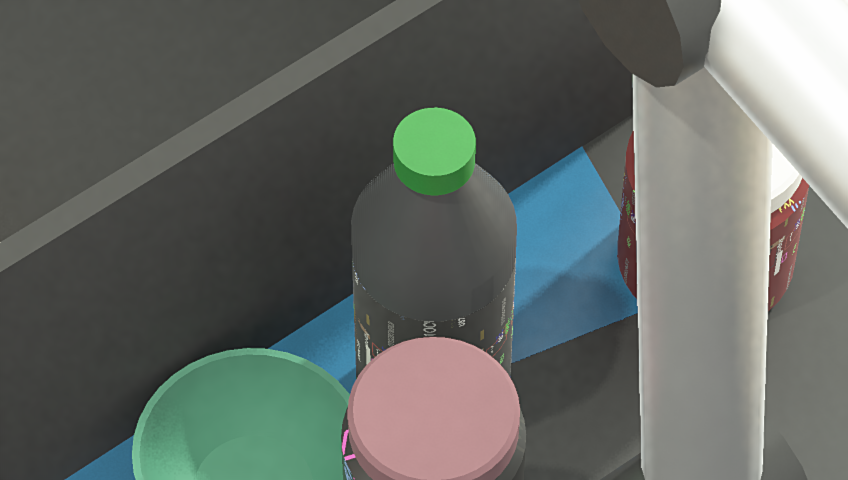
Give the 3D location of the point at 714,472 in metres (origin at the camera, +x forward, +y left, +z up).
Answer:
(1.123, -0.101, -0.081)

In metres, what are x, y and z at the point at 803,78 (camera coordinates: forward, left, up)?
(0.904, -0.106, 0.045)

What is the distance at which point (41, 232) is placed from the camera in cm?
118.1

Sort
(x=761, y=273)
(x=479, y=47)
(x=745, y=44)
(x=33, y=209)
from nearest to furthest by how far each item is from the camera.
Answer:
(x=745, y=44), (x=761, y=273), (x=479, y=47), (x=33, y=209)

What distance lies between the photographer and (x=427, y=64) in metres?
1.266

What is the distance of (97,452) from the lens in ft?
4.331

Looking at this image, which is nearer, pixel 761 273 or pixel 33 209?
pixel 761 273

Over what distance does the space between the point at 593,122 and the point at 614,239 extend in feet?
0.176

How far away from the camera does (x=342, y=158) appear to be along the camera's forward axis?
1.276m

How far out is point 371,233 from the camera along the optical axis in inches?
47.82

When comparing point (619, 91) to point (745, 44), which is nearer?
point (745, 44)

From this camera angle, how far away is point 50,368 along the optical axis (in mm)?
1246

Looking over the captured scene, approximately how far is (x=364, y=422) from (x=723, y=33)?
30.2cm

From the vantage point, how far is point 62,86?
4.658 ft

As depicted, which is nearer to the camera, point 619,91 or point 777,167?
point 777,167

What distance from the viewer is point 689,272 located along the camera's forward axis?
1.032 metres

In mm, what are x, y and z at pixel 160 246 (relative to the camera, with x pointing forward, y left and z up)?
(1233, 100, -2)

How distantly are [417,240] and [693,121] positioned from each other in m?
0.247

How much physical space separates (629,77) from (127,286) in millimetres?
265

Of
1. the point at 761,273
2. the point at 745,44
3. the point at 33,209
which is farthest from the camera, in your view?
the point at 33,209

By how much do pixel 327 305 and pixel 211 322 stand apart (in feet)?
0.234

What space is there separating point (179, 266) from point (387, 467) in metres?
0.142

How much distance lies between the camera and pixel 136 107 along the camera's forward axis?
141.4 cm
